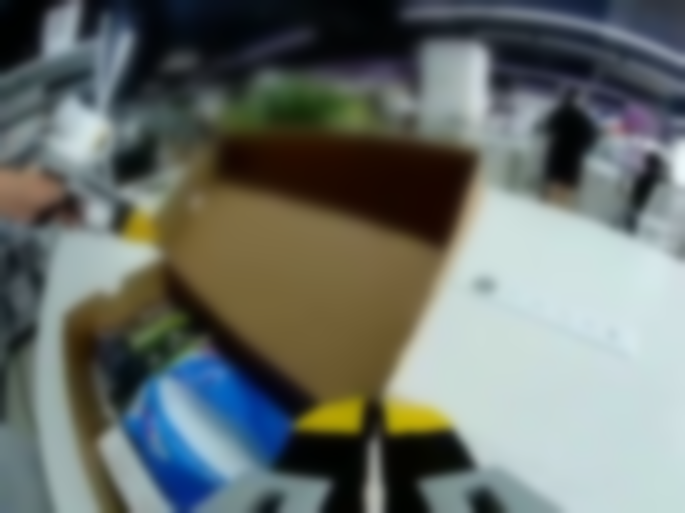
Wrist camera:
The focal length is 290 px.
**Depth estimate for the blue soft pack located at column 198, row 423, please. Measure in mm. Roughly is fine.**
141

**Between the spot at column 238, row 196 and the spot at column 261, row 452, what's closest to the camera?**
spot at column 261, row 452

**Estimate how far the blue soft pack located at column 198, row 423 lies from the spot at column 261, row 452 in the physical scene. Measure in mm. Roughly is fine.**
42

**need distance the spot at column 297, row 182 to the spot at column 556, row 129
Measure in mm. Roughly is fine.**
2636

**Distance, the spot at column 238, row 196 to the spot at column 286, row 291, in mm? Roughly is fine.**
135

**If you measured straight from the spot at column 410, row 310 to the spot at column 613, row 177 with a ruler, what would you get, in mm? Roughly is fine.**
2949

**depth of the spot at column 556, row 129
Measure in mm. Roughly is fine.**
1836

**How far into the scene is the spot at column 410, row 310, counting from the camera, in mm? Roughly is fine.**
158

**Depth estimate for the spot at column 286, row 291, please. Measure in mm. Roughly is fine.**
199

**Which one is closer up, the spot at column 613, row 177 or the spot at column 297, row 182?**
spot at column 297, row 182

